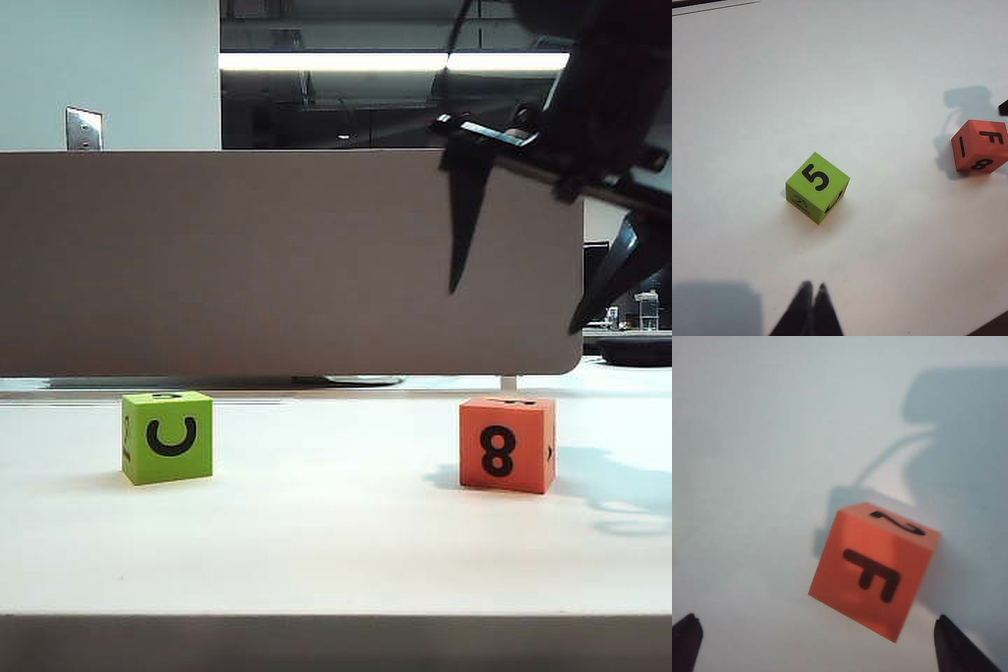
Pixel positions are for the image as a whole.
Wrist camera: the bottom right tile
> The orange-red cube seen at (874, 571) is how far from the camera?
155 millimeters
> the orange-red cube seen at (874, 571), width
49 millimeters
